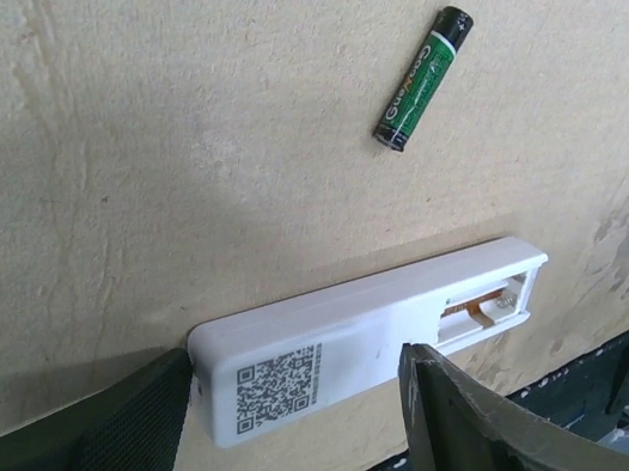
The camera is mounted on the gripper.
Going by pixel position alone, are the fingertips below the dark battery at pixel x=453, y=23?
yes

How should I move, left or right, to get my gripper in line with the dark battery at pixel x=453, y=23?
right

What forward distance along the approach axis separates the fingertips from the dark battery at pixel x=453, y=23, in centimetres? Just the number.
6.9

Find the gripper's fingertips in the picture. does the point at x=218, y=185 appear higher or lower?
higher

